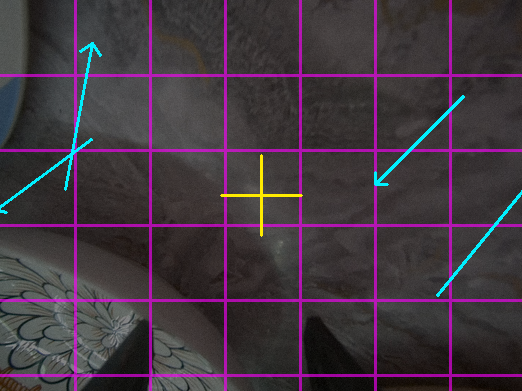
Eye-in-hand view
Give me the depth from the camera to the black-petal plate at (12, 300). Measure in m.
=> 0.157
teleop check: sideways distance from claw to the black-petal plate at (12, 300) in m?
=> 0.140 to the left
